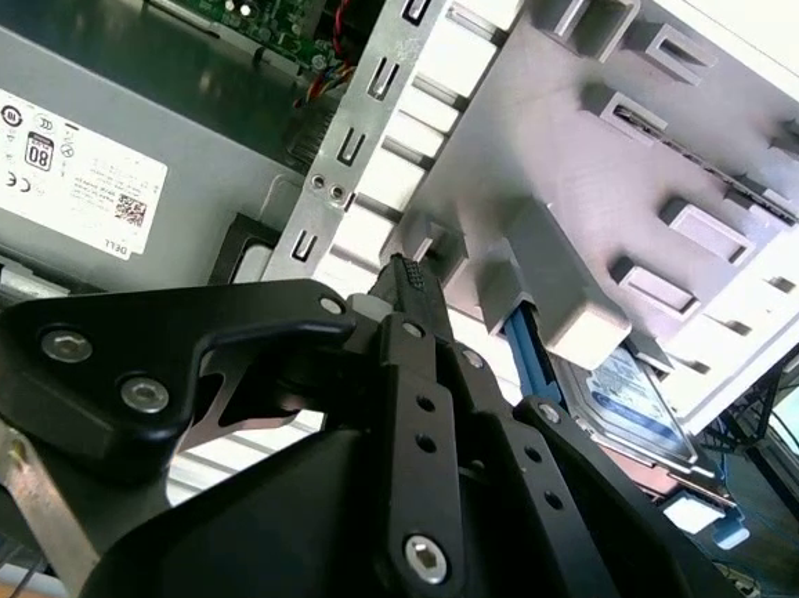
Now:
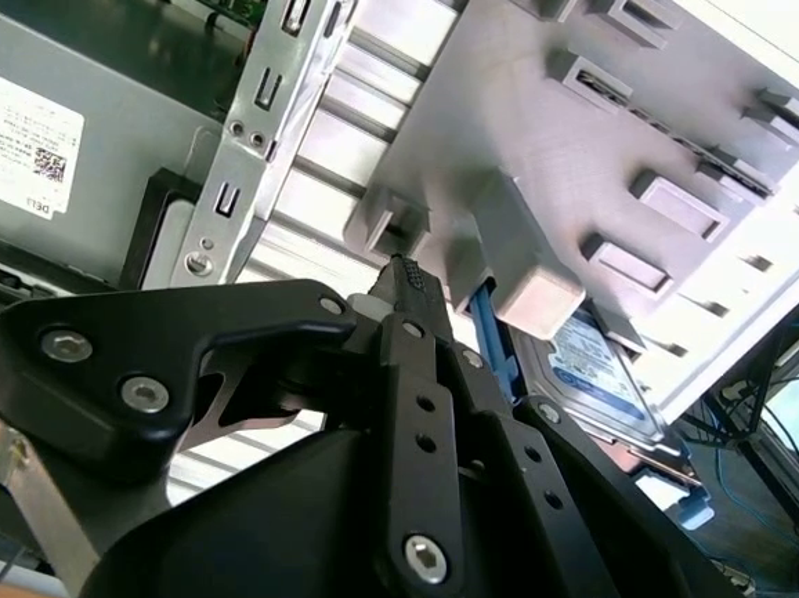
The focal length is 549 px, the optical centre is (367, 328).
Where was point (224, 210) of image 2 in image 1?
[300, 255]
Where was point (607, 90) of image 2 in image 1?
[643, 123]
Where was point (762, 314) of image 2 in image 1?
[784, 333]
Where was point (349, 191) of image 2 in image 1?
[386, 215]
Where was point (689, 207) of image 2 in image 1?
[717, 233]
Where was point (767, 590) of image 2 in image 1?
[772, 593]
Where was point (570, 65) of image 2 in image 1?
[607, 100]
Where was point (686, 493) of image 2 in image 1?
[721, 514]
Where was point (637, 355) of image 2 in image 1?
[665, 375]
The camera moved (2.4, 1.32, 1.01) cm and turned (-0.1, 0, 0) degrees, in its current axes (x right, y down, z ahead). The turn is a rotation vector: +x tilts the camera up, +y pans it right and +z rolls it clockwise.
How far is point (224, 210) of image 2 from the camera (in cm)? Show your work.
Same point in image 1: (300, 255)
Lens distortion: small
Corrected for the turn = (300, 255) rotated by (0.1, 0, 0) degrees = (300, 254)
Disparity in x = 300 - 224 = 76 px
Pixels from centre = 300 - 367 = -67 px
Depth = (focal length * move right - pixels from centre * move ahead) / disparity = (549 * 2.4 - (-67) * 1.01) / 76 = (1317.6 - (-67.67)) / 76 = 1385.27 / 76 = 18.2 cm
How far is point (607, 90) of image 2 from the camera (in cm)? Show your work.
Same point in image 1: (643, 123)
Lens distortion: small
Corrected for the turn = (643, 123) rotated by (0.1, 0, 0) degrees = (643, 122)
Disparity in x = 643 - 607 = 36 px
Pixels from centre = 643 - 367 = 276 px
Depth = (focal length * move right - pixels from centre * move ahead) / disparity = (549 * 2.4 - 276 * 1.01) / 36 = (1317.6 - 278.76) / 36 = 1038.84 / 36 = 28.9 cm
